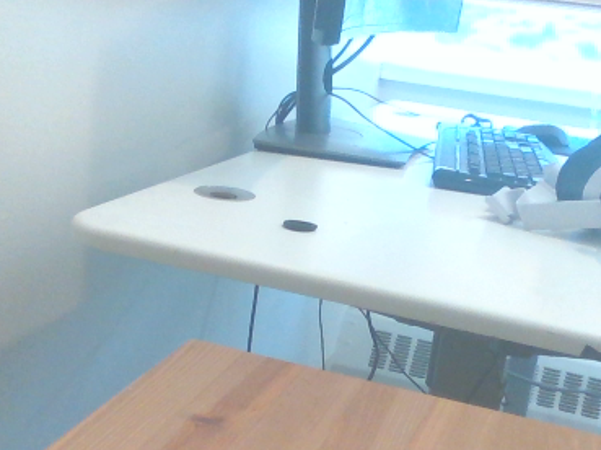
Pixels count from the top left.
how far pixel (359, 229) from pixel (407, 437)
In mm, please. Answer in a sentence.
Measured point to point, pixel (359, 229) and pixel (407, 437) are 507 mm apart.
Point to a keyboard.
(491, 157)
